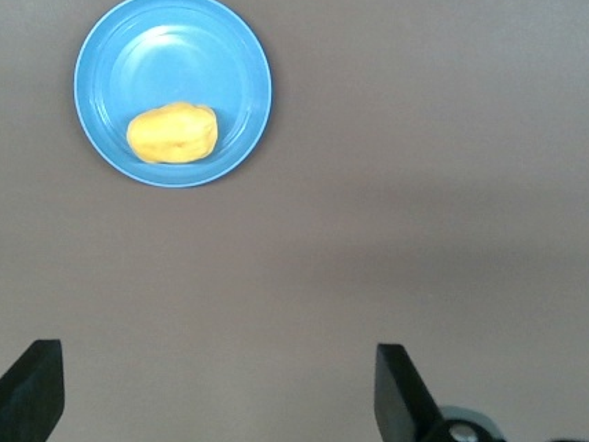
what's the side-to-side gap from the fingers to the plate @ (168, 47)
left: 79 millimeters
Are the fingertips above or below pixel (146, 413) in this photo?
above
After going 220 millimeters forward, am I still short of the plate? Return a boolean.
true
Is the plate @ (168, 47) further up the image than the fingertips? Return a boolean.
true
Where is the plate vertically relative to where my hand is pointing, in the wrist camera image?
up: 130 millimeters
